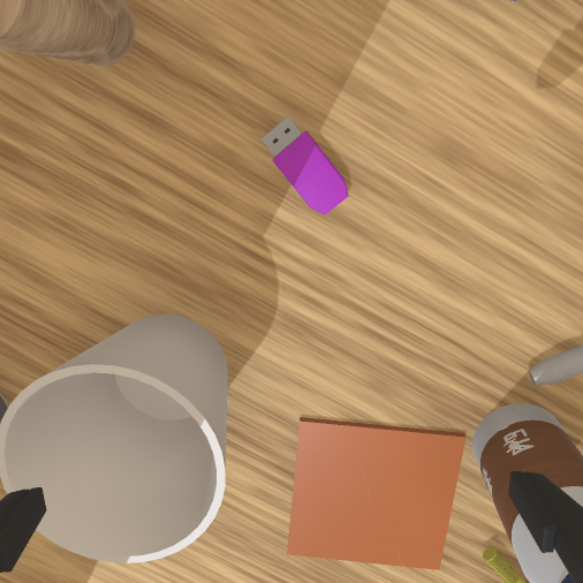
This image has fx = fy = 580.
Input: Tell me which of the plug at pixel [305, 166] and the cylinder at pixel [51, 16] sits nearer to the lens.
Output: the cylinder
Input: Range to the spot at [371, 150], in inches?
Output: 9.3 in
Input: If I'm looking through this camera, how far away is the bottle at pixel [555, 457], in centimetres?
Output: 22.7 cm
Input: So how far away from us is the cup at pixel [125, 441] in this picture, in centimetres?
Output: 25.7 cm
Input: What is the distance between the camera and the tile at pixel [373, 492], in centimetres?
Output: 28.3 cm
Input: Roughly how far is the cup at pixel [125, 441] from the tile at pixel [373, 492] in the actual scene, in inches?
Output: 4.8 in
